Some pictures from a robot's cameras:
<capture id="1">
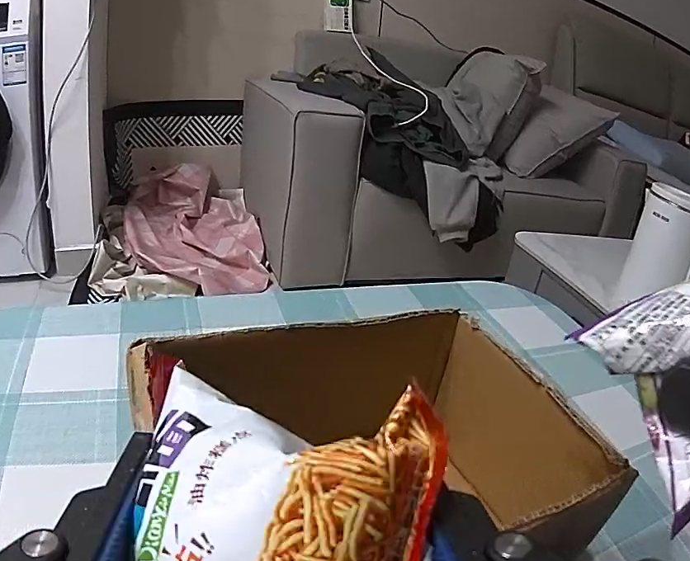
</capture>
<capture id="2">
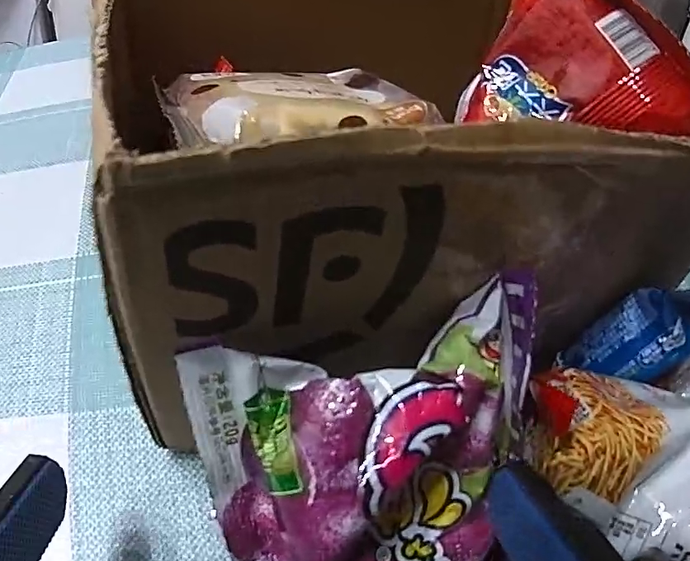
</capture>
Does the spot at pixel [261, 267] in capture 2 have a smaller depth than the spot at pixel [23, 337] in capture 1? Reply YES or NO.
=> YES
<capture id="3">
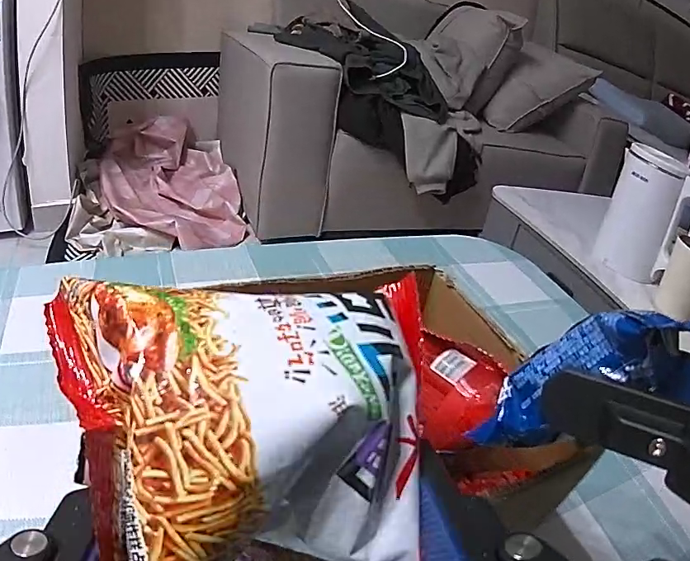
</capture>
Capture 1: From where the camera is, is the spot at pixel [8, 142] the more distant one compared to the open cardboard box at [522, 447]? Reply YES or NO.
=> YES
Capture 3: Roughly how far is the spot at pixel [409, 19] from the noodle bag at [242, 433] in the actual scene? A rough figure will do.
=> about 2.3m
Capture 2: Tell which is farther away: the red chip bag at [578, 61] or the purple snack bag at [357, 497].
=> the red chip bag
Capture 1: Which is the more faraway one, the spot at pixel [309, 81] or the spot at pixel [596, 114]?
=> the spot at pixel [596, 114]
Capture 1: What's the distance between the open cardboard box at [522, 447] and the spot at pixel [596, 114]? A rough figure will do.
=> about 2.1m
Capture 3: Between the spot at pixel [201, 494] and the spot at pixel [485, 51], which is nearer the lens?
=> the spot at pixel [201, 494]
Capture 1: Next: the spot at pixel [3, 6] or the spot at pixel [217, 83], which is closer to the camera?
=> the spot at pixel [3, 6]
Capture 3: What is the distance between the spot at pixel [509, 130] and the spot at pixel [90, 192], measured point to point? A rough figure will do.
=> about 1.7m
